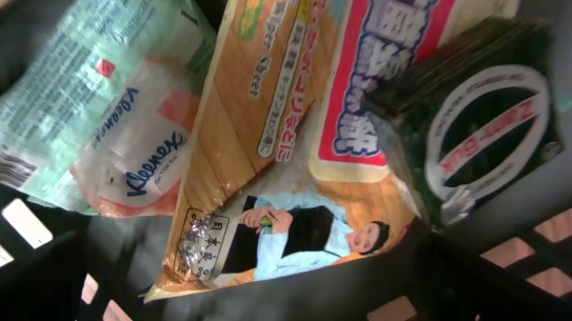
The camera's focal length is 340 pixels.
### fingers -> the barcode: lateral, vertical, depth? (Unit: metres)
left 0.089 m, then up 0.003 m, then forward 0.037 m

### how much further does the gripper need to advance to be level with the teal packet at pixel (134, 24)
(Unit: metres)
0.052 m

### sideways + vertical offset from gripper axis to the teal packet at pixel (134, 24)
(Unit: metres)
left 0.038 m, then up 0.054 m

